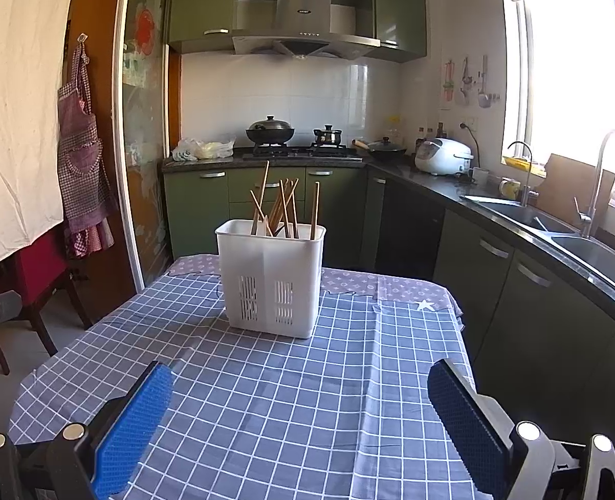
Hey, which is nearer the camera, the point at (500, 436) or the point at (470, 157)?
the point at (500, 436)
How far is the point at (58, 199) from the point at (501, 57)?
90.4 inches
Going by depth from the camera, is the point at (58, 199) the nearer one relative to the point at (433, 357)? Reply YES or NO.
NO
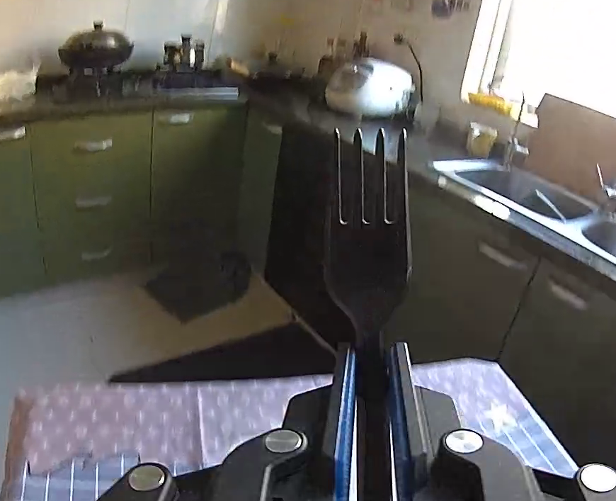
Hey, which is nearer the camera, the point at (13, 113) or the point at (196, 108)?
the point at (13, 113)
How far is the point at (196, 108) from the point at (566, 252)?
53.3 inches
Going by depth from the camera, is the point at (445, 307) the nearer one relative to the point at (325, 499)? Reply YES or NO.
NO
